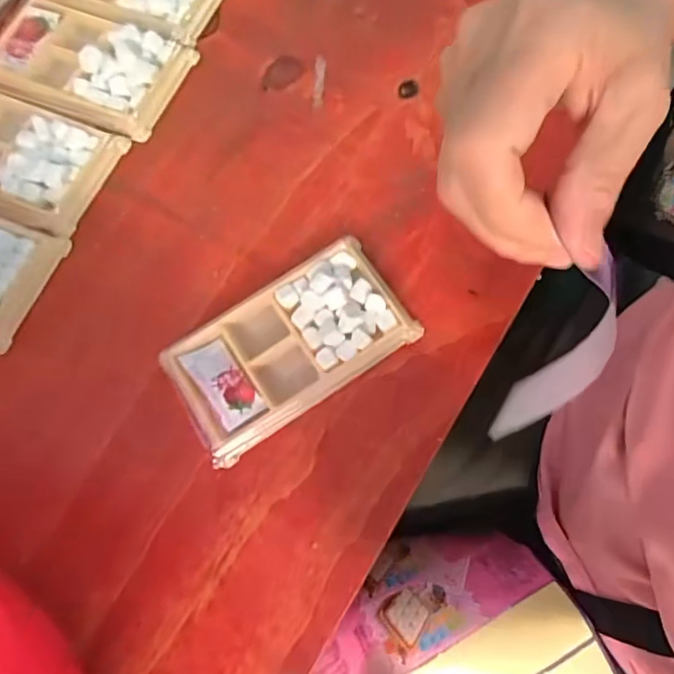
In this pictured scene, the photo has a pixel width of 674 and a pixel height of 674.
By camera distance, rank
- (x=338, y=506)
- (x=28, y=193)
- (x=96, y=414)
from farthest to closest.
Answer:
(x=28, y=193)
(x=96, y=414)
(x=338, y=506)

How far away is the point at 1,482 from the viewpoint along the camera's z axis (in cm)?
34.1

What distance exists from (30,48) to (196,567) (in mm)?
374

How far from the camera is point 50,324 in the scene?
36.7 cm

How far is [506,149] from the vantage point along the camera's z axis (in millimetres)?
146

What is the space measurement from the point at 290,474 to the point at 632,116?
242 millimetres

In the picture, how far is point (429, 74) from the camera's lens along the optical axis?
1.264 feet

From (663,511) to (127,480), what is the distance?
29.1cm

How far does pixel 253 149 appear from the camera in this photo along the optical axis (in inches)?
15.45

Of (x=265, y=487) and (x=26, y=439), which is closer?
(x=265, y=487)

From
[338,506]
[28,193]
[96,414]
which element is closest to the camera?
[338,506]

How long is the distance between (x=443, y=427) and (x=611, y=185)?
0.18 m

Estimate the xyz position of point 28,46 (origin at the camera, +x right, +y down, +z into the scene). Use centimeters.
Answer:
(-21.1, -20.3, 43.1)

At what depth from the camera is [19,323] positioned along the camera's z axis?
0.37 m

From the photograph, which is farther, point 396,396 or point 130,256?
point 130,256

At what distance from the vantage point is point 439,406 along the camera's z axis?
1.019 feet

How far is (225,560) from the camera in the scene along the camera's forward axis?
0.992ft

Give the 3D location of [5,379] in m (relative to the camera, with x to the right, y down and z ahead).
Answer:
(-0.194, 0.027, 0.360)

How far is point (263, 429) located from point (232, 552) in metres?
0.07

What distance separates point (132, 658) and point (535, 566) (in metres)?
0.23

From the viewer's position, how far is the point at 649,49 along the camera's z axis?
0.15 metres

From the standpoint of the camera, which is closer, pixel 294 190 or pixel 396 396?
pixel 396 396

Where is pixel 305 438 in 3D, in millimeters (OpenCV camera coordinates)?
(-16, 59, 318)
